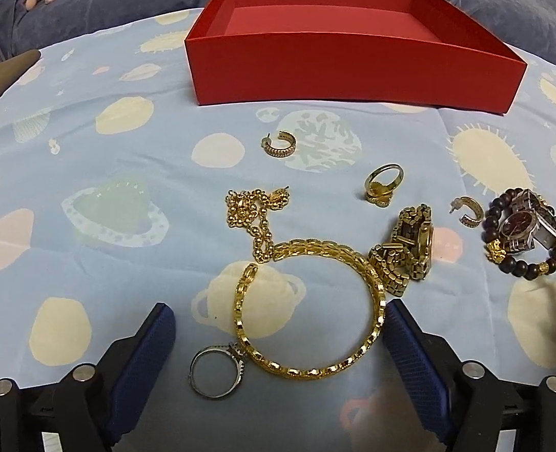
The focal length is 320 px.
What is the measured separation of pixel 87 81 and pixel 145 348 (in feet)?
0.887

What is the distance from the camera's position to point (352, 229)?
0.142 meters

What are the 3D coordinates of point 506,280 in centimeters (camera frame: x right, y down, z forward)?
(11.0, 2.6, 12.2)

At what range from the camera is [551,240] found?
0.425ft

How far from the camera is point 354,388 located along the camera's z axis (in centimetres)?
10.2

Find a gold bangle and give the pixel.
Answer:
(309, 306)

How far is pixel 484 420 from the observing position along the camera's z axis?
0.051m

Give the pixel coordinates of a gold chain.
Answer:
[255, 214]

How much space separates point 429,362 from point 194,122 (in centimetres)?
17.9

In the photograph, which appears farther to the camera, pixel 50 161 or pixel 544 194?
pixel 50 161

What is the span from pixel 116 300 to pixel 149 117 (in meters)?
0.130

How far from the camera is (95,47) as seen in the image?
28.8cm

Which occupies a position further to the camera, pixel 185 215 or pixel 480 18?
pixel 480 18

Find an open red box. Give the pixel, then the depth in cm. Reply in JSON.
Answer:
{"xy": [350, 50], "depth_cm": 16.6}

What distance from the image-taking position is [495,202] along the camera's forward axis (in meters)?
0.145

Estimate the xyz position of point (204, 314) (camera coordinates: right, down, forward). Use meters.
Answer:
(-0.029, 0.035, 0.119)

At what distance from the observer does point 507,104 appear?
18.7 centimetres

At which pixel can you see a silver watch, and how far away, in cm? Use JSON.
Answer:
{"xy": [522, 234], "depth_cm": 12.0}

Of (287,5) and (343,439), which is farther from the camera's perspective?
(287,5)

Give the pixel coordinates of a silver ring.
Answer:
(214, 373)

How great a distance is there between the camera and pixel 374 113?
188mm

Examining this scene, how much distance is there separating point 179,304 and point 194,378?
1.23 inches
